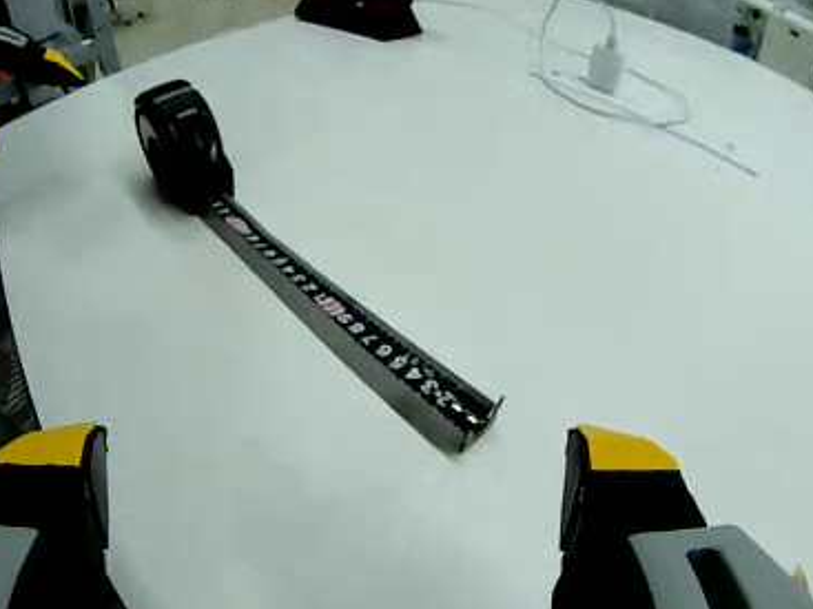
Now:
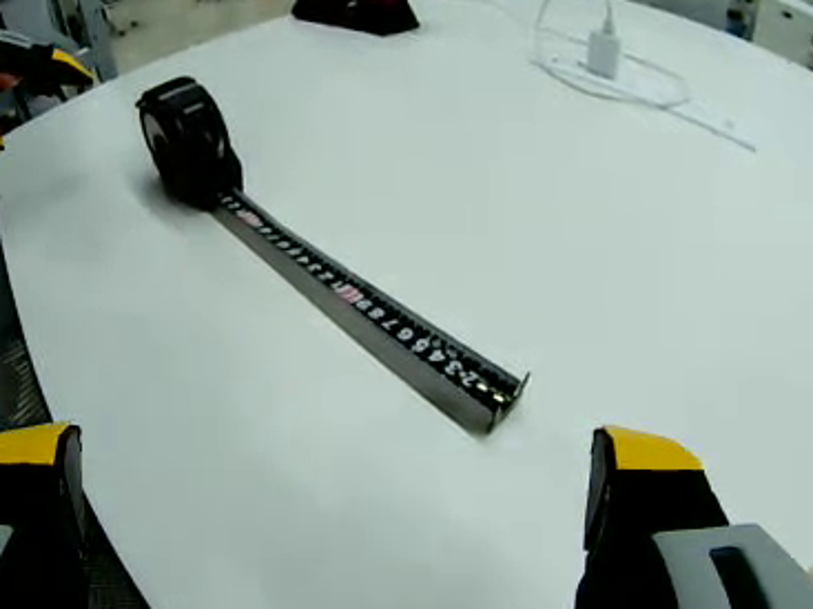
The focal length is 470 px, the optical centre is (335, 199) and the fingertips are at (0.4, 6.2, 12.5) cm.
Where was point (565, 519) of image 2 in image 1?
[532, 536]
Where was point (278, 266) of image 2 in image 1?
[263, 275]
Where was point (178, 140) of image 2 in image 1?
[171, 144]
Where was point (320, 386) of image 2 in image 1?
[299, 396]
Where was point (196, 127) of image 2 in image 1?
[188, 132]
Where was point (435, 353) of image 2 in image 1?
[412, 371]
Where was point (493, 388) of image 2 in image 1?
[467, 409]
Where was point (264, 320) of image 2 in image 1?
[249, 327]
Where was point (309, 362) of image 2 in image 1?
[289, 372]
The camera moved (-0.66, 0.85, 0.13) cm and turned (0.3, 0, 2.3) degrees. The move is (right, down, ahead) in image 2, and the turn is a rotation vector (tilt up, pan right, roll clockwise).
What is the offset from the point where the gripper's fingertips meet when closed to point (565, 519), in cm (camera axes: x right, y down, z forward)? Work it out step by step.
Match in image 1: (532, 536)
Lens distortion: too large to triangulate
Depth by eye: about 13.6 cm
Right of the camera: about 9.0 cm
Down from the camera: about 12.5 cm
From the fingertips = (right, down, depth) - fingertips = (9.0, 12.5, 13.6) - (0.4, 6.2, 12.5) = (8.6, 6.3, 1.1) cm
Between the fingers? no
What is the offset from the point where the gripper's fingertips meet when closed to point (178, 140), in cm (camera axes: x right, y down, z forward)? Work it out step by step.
Match in image 1: (171, 144)
Lens distortion: small
With the camera's turn undone = (171, 144) rotated by (-0.3, 0, -2.3) degrees = (169, 153)
Shift in y = 153 - 140 = 13 px
Pixels from centre = 153 - 199 = -46 px
Depth = (focal length * move down - pixels from centre * move ahead) / shift = (470 * 0.85 - (-46) * 0.13) / 13 = (399.5 - (-5.98)) / 13 = 405.48 / 13 = 31.2 cm
Right of the camera: about -10.9 cm
Down from the camera: about -4.1 cm
From the fingertips = (right, down, depth) - fingertips = (-10.9, -4.1, 31.2) - (0.4, 6.2, 12.5) = (-11.3, -10.3, 18.7) cm
Between the fingers? no
